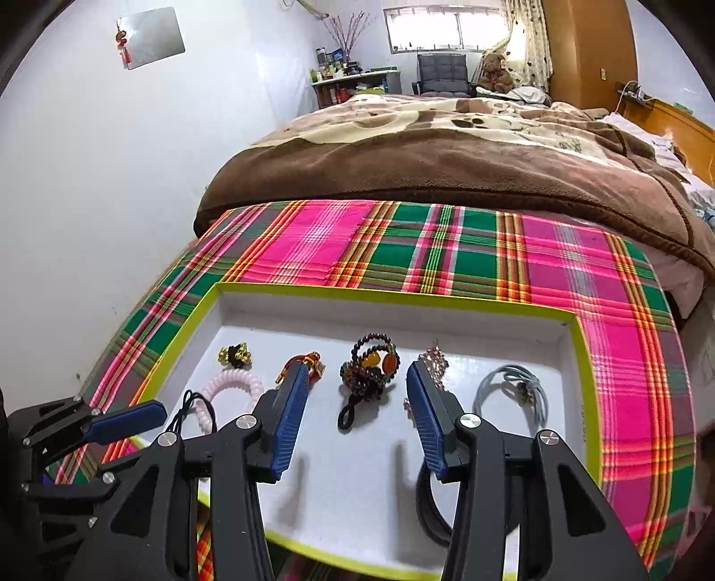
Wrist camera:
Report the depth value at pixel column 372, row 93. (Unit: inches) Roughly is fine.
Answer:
Around 75 in.
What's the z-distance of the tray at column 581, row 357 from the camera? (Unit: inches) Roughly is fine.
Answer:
I'd say 5 in.
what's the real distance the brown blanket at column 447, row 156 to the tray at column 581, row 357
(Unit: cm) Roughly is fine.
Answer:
Roughly 57 cm.
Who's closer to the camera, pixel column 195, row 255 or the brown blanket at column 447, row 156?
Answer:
That's pixel column 195, row 255.
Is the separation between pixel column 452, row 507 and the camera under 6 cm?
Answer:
no
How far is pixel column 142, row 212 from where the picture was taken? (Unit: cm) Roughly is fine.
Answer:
Around 102 cm.
